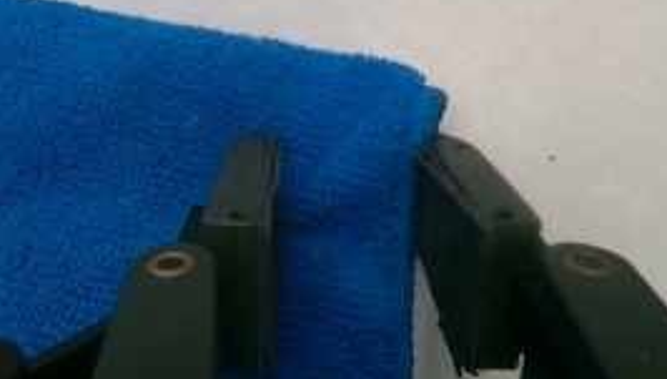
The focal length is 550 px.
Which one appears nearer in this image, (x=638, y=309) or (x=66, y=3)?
(x=638, y=309)

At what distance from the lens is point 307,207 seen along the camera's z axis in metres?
0.091

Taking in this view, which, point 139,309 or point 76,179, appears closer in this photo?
point 139,309

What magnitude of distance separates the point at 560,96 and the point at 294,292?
81 millimetres

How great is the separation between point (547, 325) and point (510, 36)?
0.088 meters

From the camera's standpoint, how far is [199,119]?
9.6 cm

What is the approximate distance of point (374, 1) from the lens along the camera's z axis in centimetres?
13.6

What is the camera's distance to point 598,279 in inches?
2.64

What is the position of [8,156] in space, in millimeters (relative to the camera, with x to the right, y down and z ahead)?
(-58, -6, 92)

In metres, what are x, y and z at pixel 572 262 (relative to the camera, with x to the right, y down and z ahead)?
(0.029, 0.009, 0.070)

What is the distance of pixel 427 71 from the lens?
0.130 meters

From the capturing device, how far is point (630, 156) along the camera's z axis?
12.5 centimetres

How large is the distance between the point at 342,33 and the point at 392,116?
0.046m

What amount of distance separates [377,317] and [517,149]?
0.058m

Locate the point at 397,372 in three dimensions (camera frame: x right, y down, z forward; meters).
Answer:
(0.009, 0.028, 0.086)

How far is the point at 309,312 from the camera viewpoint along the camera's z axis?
87 mm

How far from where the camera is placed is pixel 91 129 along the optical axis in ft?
0.309

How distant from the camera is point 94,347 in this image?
0.212 feet

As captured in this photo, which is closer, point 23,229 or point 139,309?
point 139,309

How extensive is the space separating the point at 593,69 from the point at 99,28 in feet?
0.365

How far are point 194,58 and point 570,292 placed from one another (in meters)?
0.071
